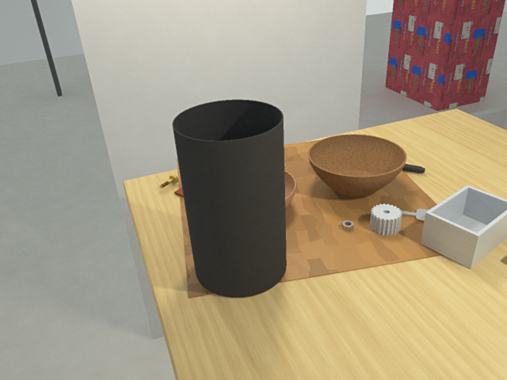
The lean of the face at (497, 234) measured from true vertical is 0°.
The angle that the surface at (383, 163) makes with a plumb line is 38°.
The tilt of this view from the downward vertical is 60°.
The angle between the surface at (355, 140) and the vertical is 19°.
